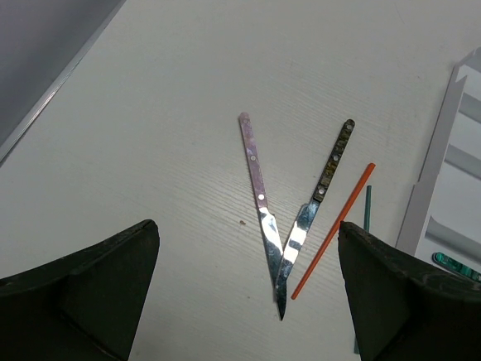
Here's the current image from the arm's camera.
**What's the lateral misalignment of the orange chopstick relative to the jaws?
A: right by 14 centimetres
B: left by 14 centimetres**
A

**How far away along the pointing direction is the orange chopstick from the gripper fingertips?
A: 19 centimetres
B: 12 centimetres
C: 32 centimetres**
A

